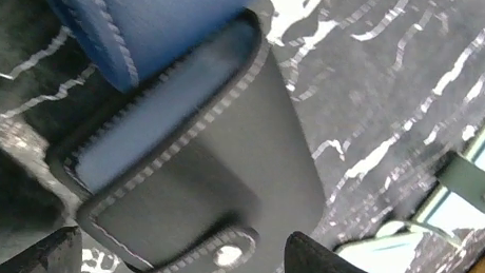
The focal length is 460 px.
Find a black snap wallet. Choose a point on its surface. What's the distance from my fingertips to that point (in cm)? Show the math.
Where the fingertips would meet: pixel (180, 240), depth: about 14.9 cm
Black snap wallet: pixel (188, 168), depth: about 12.2 cm
Forward = object depth - fingertip depth = 12.2 - 14.9 = -2.7 cm
Right of the fingertips: about 0.2 cm
Down from the fingertips: about -2.2 cm
Straight-line distance = sqrt(forward^2 + right^2 + down^2) = sqrt((-2.7)^2 + 0.2^2 + (-2.2)^2) = 3.5 cm
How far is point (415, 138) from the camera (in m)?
0.253
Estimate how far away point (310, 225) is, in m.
0.187
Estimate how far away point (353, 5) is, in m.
0.162
